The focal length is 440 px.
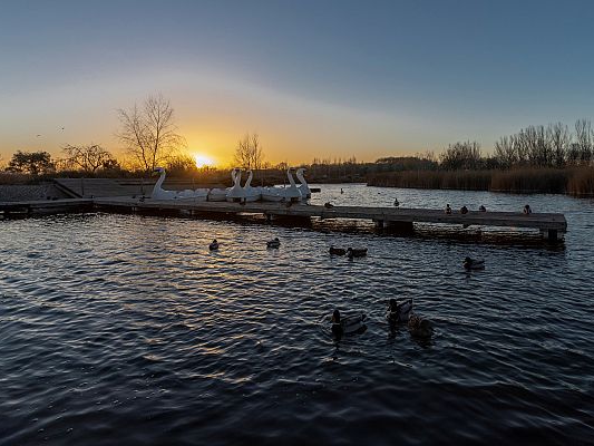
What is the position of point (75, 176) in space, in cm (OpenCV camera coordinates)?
(-2609, -545, 5298)

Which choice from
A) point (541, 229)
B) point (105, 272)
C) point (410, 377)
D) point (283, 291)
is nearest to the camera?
point (410, 377)

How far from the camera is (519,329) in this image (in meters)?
8.10

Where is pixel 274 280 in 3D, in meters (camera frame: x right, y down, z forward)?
(-0.61, 1.60, 12.23)

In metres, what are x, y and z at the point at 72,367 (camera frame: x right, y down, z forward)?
(-3.53, 2.28, 7.09)

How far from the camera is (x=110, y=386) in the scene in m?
6.42

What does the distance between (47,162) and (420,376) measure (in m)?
61.9

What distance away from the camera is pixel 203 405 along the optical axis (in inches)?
230

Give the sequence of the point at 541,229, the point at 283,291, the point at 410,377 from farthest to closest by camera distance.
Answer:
the point at 541,229 > the point at 283,291 > the point at 410,377

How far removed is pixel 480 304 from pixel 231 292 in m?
5.96

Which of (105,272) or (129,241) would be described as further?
(129,241)

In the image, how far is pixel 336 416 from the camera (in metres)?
5.51

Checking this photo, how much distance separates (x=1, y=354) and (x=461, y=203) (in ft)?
110

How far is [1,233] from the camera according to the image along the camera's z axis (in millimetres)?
22052

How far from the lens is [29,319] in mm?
9371

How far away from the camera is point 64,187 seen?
40969 millimetres

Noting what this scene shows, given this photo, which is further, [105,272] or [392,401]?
[105,272]

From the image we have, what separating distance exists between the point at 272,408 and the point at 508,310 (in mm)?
6038

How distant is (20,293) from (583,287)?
46.9ft

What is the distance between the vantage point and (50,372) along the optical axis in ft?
22.7

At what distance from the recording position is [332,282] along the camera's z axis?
11770 mm

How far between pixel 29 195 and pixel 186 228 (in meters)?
22.8

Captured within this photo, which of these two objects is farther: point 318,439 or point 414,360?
point 414,360
